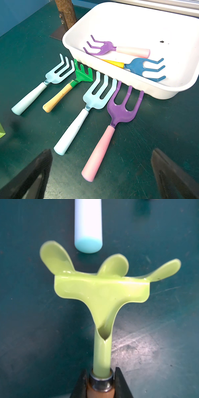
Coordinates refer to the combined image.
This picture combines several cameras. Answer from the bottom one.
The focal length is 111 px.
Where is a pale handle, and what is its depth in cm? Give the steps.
Location: (88, 224)
Opposite edges: (74, 226), (102, 226)
Size in the image = 102 - 74 = 28 px
Real size ≈ 2.4 cm
Depth = focal length · real size / size in the image = 111 · 2.4 / 28 = 9.5 cm
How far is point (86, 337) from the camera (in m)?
0.115
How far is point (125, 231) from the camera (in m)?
0.120
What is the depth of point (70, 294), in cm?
9.0
